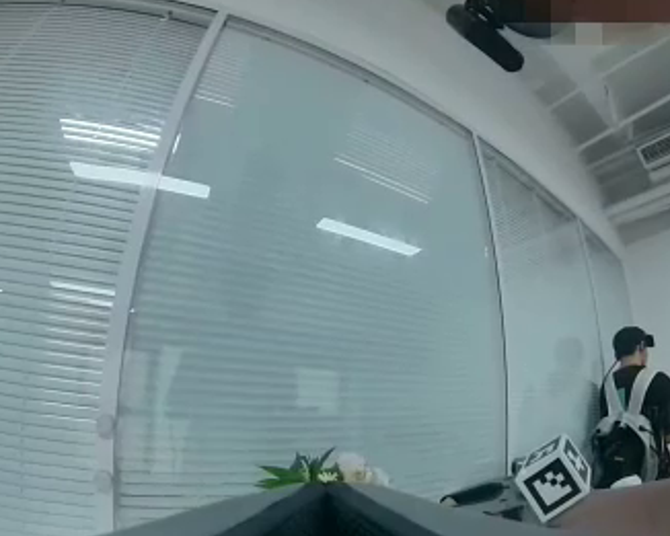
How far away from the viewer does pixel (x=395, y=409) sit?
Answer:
27.0 inches
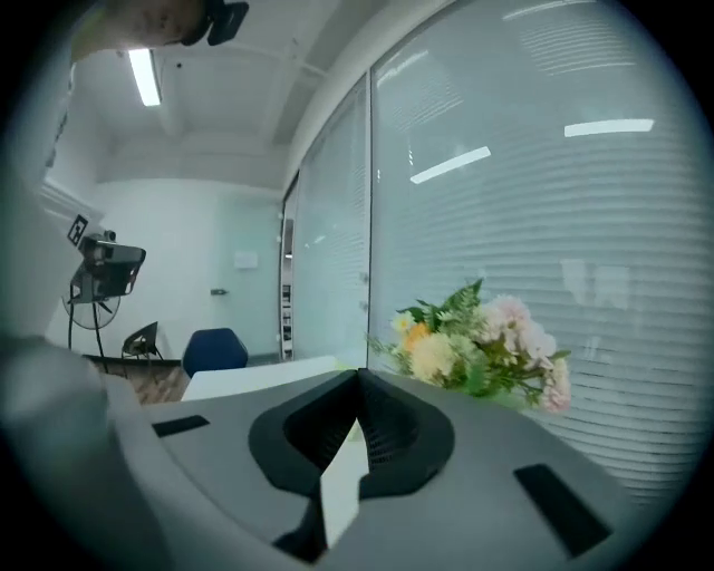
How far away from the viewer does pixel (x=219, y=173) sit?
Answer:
65.0 inches
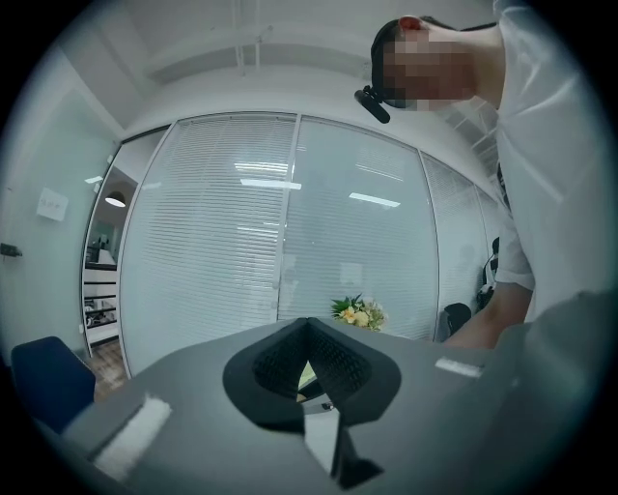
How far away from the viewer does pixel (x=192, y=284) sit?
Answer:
24.2 inches
